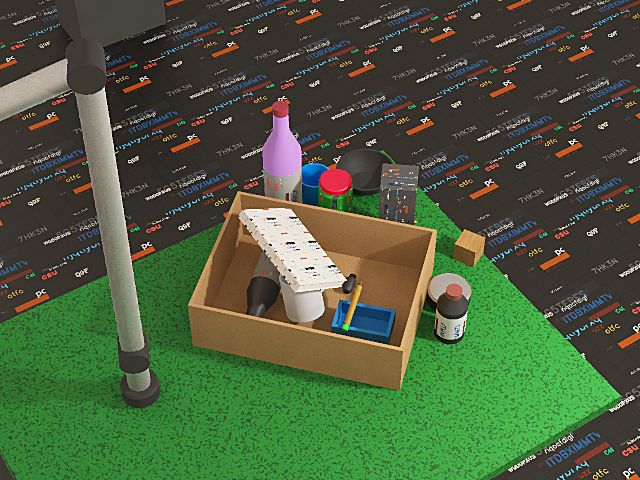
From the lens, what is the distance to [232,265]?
2.491 metres

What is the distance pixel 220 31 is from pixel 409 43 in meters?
0.672

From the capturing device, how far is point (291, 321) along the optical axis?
239.6 centimetres

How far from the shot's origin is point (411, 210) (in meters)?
2.405

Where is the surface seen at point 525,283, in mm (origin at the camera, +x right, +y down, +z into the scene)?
(602, 127, 3662)

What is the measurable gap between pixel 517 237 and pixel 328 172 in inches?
57.11

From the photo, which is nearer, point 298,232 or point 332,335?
point 332,335

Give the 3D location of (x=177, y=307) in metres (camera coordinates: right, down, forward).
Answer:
(-0.276, 0.131, 2.423)

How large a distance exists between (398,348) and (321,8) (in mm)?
2551

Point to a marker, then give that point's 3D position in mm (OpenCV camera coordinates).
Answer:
[352, 306], at (61, 125, 2352)

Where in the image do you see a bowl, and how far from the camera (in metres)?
(364,169), 2.666 metres

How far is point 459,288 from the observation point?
2290 mm

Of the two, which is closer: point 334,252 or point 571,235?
point 334,252

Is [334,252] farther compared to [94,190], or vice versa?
[334,252]

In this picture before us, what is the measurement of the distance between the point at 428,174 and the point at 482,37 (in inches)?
28.45

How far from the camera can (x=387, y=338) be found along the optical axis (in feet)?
7.655

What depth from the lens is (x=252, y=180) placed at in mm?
3948

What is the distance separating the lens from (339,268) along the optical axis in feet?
8.155

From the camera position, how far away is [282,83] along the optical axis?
4259 millimetres
